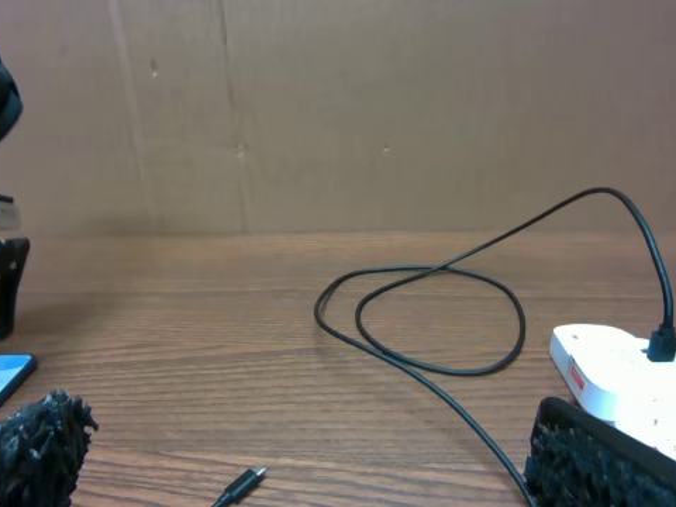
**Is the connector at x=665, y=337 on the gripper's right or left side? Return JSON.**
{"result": "right"}

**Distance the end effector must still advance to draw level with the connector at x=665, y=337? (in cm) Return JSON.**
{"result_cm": 16.0}

